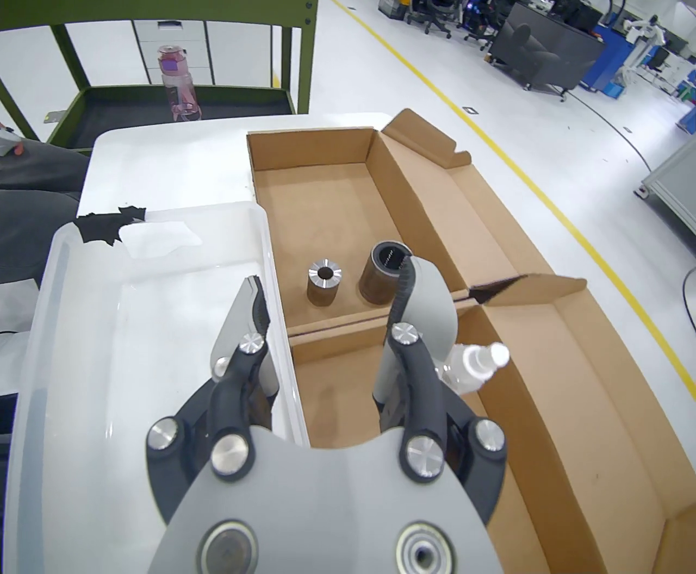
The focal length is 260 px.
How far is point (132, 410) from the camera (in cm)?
25.4
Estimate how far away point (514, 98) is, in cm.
248.1
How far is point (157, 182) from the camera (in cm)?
40.8
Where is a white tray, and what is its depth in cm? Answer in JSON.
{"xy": [124, 334], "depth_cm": 28.9}
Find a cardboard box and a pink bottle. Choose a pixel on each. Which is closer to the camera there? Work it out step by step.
Cardboard box: at (602, 475), depth ~ 23.0 cm
Pink bottle: at (177, 80), depth ~ 64.0 cm
Depths: 23.0 < 64.0
Closer to the camera: cardboard box
